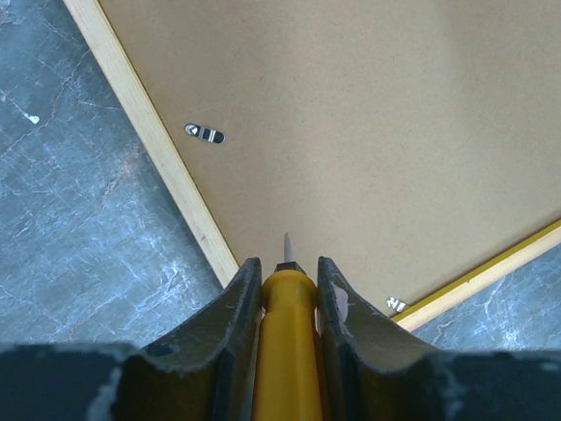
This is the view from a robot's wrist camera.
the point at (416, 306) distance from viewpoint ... 0.327m.
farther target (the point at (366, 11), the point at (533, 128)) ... The point at (533, 128).
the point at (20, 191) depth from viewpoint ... 0.249m.
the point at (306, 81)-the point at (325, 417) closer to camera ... The point at (325, 417).
